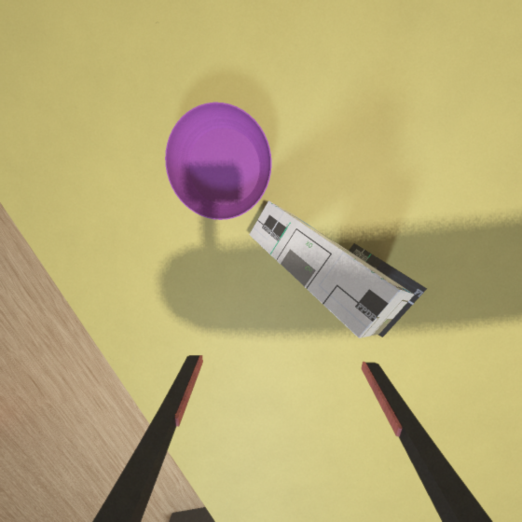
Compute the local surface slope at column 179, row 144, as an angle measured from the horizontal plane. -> 62 deg
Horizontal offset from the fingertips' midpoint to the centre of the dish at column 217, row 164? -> 13.1 cm
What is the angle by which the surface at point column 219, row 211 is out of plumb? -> 31 deg
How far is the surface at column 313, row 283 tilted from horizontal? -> 45 deg
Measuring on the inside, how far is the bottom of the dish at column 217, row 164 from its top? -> 2.6 cm
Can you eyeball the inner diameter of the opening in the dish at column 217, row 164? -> 10.6 cm
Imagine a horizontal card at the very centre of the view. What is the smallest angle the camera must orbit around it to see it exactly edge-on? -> 73 deg
